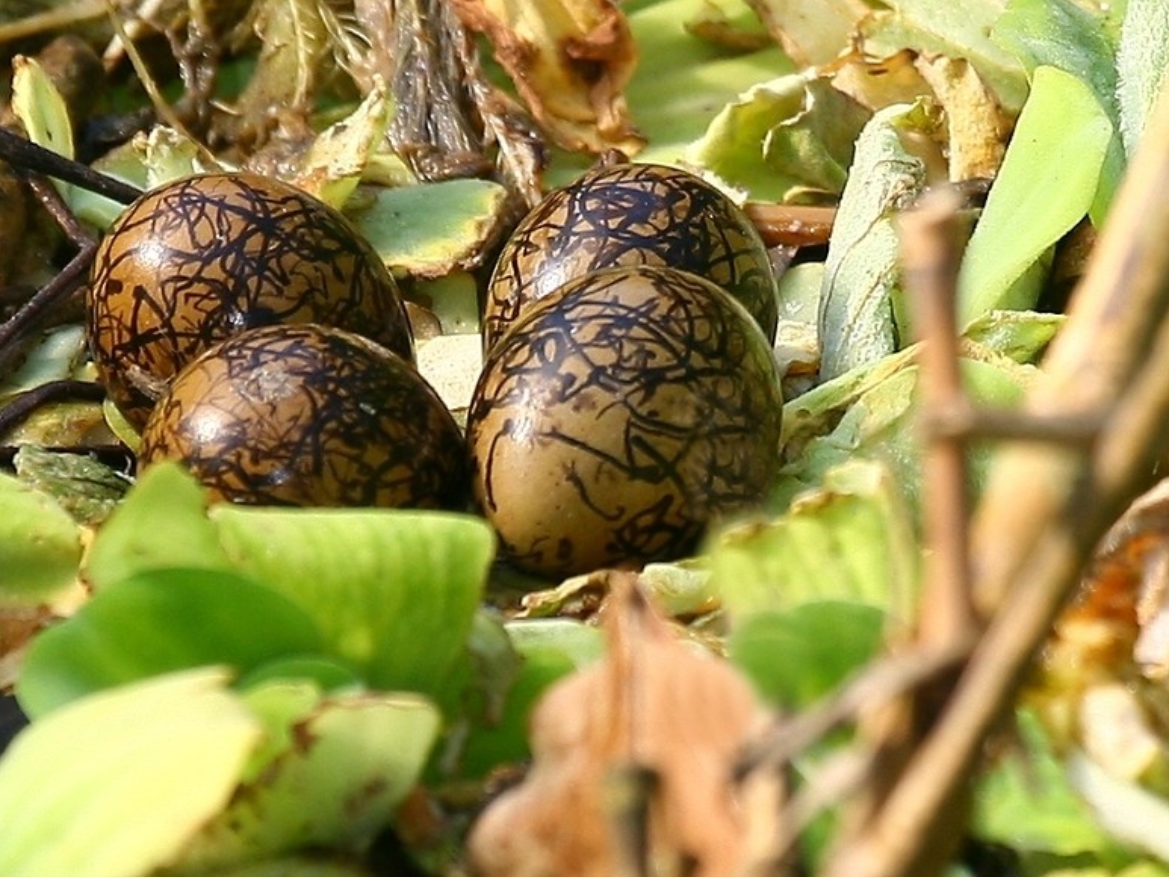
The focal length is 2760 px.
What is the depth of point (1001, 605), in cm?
20.9
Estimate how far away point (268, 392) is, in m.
0.361
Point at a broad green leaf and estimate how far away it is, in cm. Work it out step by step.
Pixel: (164, 635)
Endpoints: (24, 663), (300, 608)
Span in pixels = sqrt((300 - 24)**2 + (663 - 608)**2) = 281 px
Physical span ~ 2.7 cm
Distance = focal length * physical span / span in pixels = 2760 * 2.7 / 281 = 26.5 cm
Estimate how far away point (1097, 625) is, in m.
0.285
